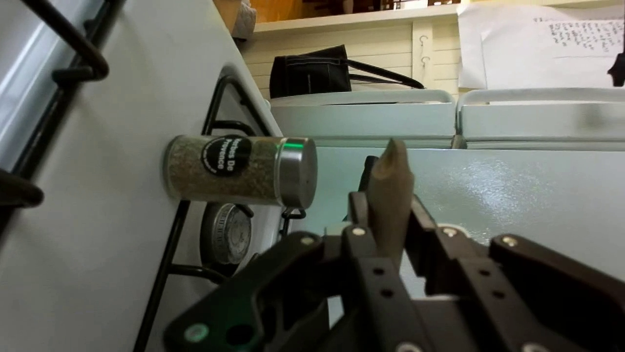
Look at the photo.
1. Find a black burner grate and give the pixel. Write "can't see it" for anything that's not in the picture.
171,244
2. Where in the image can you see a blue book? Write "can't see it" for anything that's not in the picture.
can't see it
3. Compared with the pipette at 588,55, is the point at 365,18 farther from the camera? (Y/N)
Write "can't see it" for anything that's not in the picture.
can't see it
